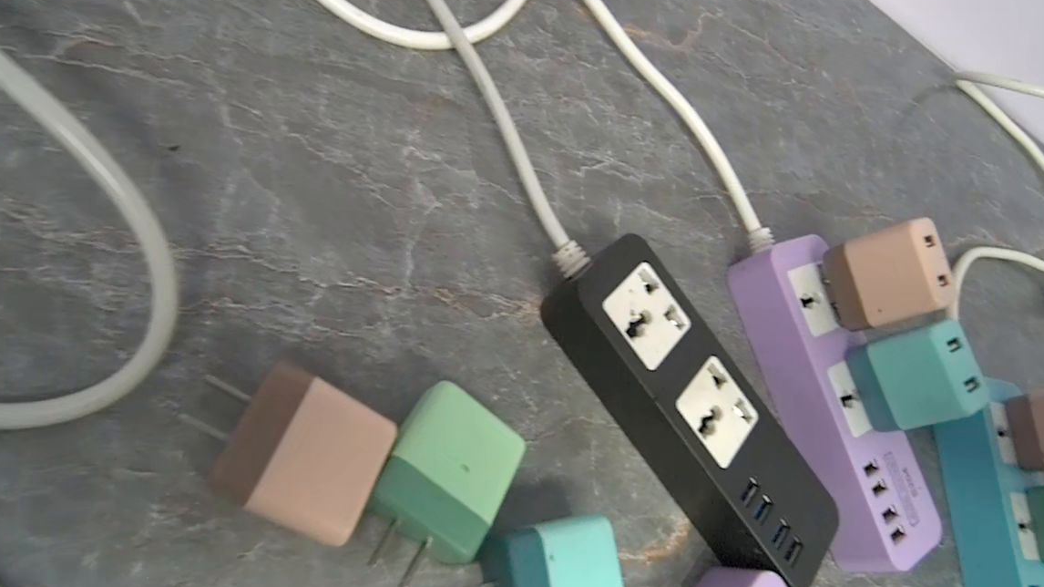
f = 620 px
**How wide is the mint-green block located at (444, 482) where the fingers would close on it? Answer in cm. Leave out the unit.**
4.2

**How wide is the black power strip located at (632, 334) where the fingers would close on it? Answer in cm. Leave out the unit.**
5.7

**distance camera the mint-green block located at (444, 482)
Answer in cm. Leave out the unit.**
20.7

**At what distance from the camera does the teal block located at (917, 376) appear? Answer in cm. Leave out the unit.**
28.6

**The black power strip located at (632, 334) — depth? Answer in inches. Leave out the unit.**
10.2

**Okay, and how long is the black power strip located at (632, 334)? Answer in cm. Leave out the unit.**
15.7

